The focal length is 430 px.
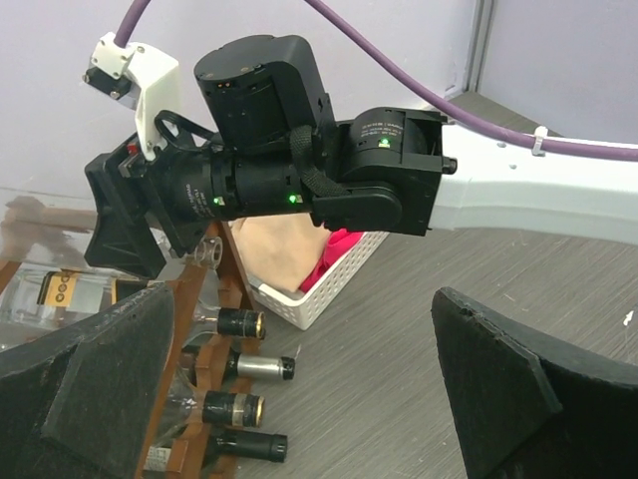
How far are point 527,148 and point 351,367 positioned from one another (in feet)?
1.276

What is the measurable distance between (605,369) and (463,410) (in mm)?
51

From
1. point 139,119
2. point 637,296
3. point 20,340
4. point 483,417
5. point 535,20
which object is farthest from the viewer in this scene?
point 535,20

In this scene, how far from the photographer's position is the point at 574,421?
7.0cm

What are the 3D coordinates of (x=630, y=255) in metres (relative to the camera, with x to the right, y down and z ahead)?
(0.468, 0.025, 0.652)

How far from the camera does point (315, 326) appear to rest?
61.8 centimetres

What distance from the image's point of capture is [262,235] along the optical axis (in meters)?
0.632

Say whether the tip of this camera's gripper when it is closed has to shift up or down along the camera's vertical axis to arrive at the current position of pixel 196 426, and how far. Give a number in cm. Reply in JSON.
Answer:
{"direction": "down", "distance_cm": 15.3}

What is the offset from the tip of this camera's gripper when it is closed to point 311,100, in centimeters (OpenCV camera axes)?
(0.2, -10.0, 10.1)

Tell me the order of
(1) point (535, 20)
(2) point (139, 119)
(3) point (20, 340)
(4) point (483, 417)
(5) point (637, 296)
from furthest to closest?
(1) point (535, 20)
(5) point (637, 296)
(3) point (20, 340)
(2) point (139, 119)
(4) point (483, 417)

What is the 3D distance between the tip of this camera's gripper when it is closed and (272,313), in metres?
0.501

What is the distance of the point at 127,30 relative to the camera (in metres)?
0.265

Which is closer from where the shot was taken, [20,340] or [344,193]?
[344,193]

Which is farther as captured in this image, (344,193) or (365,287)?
(365,287)

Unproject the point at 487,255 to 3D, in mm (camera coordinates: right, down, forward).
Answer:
(263, 26, 677)

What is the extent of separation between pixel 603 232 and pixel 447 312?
0.189m

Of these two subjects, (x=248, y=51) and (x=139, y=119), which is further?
(x=139, y=119)

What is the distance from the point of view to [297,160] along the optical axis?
0.261 m

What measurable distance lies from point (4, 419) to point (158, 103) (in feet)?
0.823

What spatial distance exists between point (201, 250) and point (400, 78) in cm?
22.0

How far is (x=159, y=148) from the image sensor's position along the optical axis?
28.8cm

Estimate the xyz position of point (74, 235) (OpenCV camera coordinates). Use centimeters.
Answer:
(-25.6, -0.5, 44.2)

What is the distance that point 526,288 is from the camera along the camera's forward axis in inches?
24.79

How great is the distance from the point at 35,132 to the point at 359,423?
1.892 ft

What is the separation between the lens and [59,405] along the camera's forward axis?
0.080 metres

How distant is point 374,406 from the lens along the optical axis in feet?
1.758

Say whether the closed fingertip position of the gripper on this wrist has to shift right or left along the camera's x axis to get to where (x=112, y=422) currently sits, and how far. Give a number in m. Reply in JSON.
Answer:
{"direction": "left", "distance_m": 0.044}
